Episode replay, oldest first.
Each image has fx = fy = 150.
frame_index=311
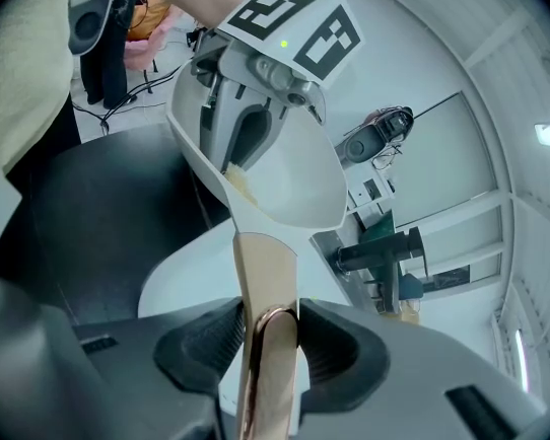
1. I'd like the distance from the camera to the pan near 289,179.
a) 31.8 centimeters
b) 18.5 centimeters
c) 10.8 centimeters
a
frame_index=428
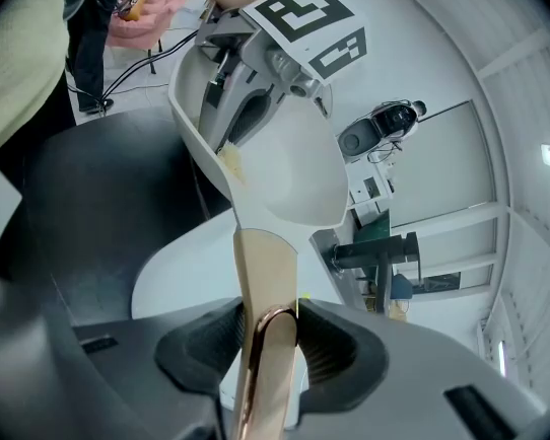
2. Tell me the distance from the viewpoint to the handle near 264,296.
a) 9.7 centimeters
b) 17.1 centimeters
a
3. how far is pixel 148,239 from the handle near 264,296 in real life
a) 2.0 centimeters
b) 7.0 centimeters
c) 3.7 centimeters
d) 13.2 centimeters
d
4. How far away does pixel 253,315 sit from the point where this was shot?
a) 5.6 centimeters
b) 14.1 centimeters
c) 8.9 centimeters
c
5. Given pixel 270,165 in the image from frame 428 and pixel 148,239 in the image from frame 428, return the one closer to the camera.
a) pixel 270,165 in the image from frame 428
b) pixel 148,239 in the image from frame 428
b
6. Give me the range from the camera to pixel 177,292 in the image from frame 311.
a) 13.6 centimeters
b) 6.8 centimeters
a
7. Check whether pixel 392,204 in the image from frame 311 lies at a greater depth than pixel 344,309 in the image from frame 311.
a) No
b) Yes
b
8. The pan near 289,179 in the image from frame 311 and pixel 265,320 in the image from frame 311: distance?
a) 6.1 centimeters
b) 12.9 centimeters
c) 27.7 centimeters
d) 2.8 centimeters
c
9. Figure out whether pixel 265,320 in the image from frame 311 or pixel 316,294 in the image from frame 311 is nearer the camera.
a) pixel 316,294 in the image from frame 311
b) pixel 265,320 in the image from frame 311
b
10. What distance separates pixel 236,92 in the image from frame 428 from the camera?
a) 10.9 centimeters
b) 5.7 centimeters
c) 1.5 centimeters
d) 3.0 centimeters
a
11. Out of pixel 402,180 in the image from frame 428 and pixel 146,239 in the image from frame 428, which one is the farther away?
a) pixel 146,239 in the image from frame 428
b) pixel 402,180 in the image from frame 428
b
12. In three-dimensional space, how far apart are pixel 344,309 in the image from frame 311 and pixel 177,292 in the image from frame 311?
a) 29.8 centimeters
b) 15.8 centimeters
b
